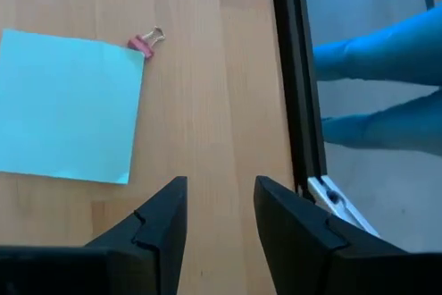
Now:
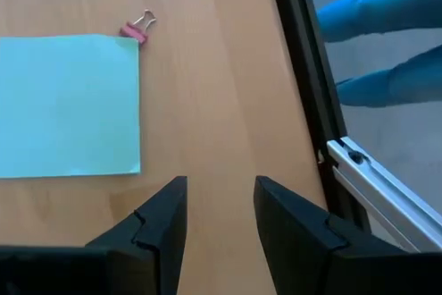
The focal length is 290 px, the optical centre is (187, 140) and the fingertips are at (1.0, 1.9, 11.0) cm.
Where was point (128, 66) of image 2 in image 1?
[131, 78]
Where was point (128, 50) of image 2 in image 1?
[133, 62]
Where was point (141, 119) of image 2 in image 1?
[136, 132]
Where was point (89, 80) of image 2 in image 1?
[91, 85]
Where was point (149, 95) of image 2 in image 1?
[147, 108]
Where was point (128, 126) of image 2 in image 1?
[123, 136]
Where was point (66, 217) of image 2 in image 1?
[46, 220]
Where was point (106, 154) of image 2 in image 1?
[97, 160]
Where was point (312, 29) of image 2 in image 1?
[307, 63]
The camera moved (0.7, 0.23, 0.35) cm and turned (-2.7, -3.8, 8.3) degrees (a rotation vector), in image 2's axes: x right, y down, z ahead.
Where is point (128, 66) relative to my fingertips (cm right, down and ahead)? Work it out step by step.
Match in image 1: (131, 78)
Lens distortion: small
Corrected for the turn = (131, 78) rotated by (2.7, 3.8, -8.3) degrees = (141, 72)
Parallax in x = 141 − 128 = 13 px
Pixels from centre = 141 − 187 = -46 px
Depth = (focal length × move right − pixels from centre × move ahead) / parallax = (290 × 0.7 − (-46) × 0.35) / 13 = (203 − (-16.1)) / 13 = 219.1 / 13 = 16.9 cm
Right of the camera = (x − centre x) × depth / focal length = (128 − 187) × 16.9 / 290 = -3.4 cm
Down from the camera = (y − centre y) × depth / focal length = (66 − 140) × 16.9 / 290 = -4.3 cm
From the fingertips = (right, down, depth) − fingertips = (-3.4, -4.3, 16.9) − (1.0, 1.9, 11.0) = (-4.4, -6.2, 5.9) cm
Between the fingers? no
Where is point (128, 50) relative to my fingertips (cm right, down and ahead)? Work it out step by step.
Match in image 1: (133, 62)
Lens distortion: small, but the parallax is too slight for a reliable depth
Depth ≈ 16.6 cm
Right of the camera = (x − centre x) × depth / focal length = (128 − 187) × 16.6 / 290 = -3.4 cm
Down from the camera = (y − centre y) × depth / focal length = (50 − 140) × 16.6 / 290 = -5.2 cm
From the fingertips = (right, down, depth) − fingertips = (-3.4, -5.2, 16.6) − (1.0, 1.9, 11.0) = (-4.4, -7.1, 5.6) cm
Between the fingers? no
